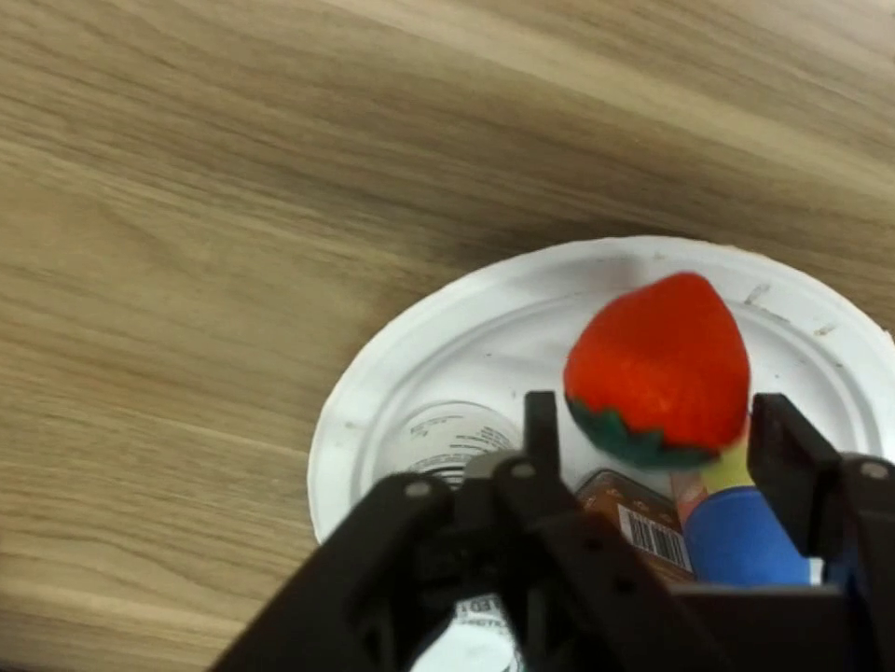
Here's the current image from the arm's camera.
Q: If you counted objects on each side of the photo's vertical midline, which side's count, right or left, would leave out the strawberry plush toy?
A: left
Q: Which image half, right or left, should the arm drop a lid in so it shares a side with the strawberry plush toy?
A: right
